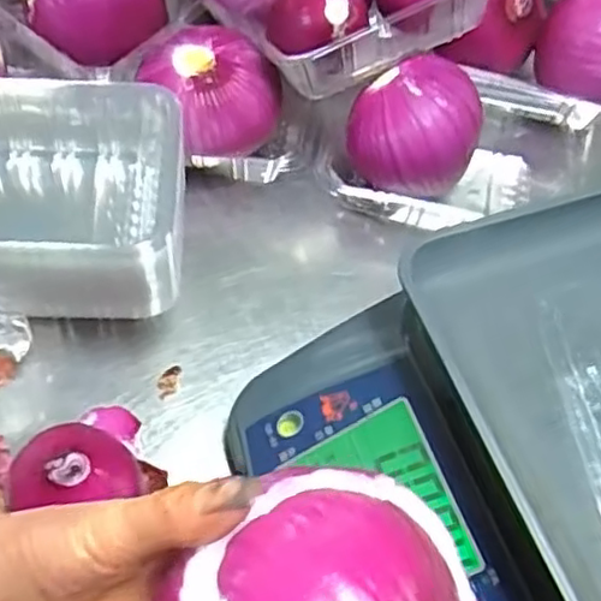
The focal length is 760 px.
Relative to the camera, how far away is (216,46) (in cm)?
52.0

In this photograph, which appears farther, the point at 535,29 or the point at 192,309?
the point at 535,29

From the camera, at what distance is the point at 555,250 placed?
388 millimetres

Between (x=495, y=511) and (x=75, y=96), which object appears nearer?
(x=495, y=511)

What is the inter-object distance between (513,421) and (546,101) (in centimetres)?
31.7

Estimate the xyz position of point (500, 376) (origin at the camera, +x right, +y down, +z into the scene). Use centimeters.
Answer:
(9.4, 3.6, 36.0)

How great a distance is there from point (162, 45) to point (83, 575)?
0.40 metres

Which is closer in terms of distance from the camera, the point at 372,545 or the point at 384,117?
the point at 372,545

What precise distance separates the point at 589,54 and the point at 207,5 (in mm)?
277

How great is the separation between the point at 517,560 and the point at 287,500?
15.9 cm

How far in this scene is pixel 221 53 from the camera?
1.689 ft

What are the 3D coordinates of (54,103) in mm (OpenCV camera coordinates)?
(-167, -134, 509)

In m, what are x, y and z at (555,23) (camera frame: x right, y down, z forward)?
(0.187, -0.203, 0.569)

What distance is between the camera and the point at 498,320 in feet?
1.21

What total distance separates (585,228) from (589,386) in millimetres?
87

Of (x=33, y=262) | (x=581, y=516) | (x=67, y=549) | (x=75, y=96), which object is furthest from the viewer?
(x=75, y=96)

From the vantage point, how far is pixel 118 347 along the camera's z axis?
49.5cm

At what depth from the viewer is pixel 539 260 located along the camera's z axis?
38.5 centimetres

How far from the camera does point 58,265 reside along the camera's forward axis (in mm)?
396

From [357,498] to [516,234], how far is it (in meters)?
0.20

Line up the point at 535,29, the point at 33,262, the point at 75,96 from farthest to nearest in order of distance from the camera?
the point at 535,29, the point at 75,96, the point at 33,262

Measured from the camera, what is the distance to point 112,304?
0.44m

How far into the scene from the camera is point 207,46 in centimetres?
52.0
